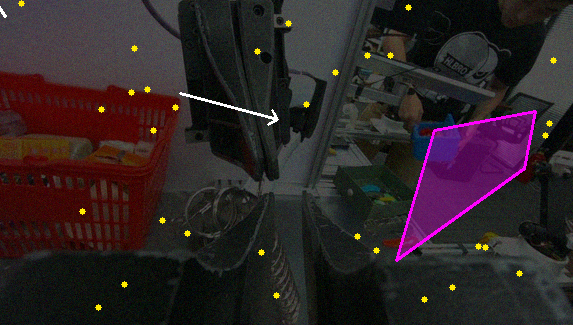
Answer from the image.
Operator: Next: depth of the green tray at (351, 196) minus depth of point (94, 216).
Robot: Roughly 385 millimetres.
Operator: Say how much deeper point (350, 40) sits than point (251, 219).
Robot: Roughly 605 millimetres.
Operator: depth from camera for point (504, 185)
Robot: Roughly 3298 millimetres.
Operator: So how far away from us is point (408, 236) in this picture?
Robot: Roughly 798 millimetres.
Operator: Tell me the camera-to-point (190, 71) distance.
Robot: Roughly 196 millimetres.
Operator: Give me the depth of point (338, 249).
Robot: Roughly 80 millimetres.
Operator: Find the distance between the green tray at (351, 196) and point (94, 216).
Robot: Roughly 638 millimetres.
